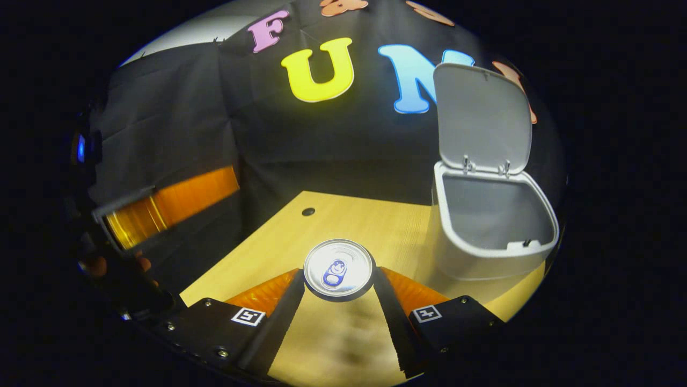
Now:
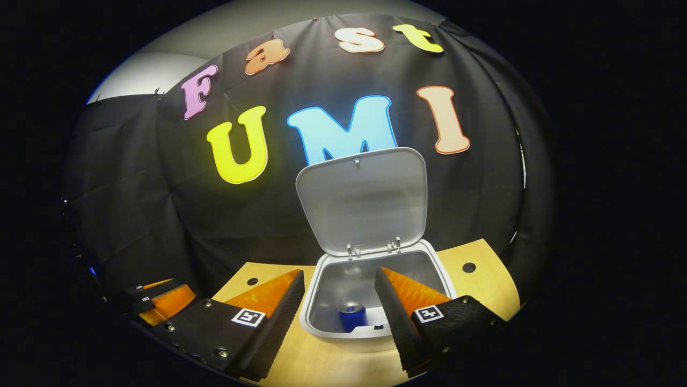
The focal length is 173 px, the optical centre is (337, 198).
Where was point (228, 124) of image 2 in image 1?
[308, 51]
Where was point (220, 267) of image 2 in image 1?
[271, 197]
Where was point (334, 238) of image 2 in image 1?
[452, 145]
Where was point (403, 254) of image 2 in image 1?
[510, 182]
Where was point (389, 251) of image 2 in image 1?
[500, 174]
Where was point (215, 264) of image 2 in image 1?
[266, 194]
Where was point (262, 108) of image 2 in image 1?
[347, 39]
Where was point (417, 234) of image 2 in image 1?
[521, 164]
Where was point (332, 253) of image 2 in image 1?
[447, 162]
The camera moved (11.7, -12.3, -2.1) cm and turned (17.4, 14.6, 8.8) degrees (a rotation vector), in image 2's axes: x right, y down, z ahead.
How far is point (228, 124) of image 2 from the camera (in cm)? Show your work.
Same point in image 1: (308, 51)
Lens distortion: too large to triangulate
Depth by eye ~ 52.7 cm
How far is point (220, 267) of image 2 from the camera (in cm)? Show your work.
Same point in image 1: (271, 197)
Lens distortion: too large to triangulate
Depth by eye ~ 73.9 cm
